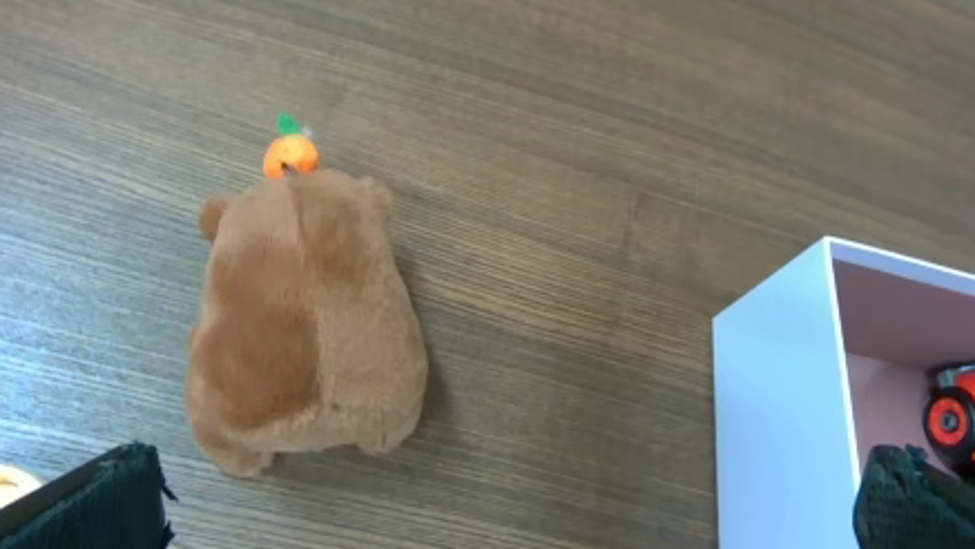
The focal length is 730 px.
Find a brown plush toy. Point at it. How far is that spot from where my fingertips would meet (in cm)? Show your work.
Where the fingertips would meet: pixel (507, 481), depth: about 9.5 cm
Brown plush toy: pixel (306, 376), depth: about 22.1 cm
Forward = object depth - fingertip depth = 22.1 - 9.5 = 12.6 cm
Right of the fingertips: about -6.3 cm
Down from the fingertips: about 1.2 cm
Distance = sqrt(forward^2 + right^2 + down^2) = sqrt(12.6^2 + (-6.3)^2 + 1.2^2) = 14.1 cm
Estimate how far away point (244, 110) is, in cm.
35.0
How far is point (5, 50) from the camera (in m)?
0.331
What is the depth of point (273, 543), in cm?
26.4
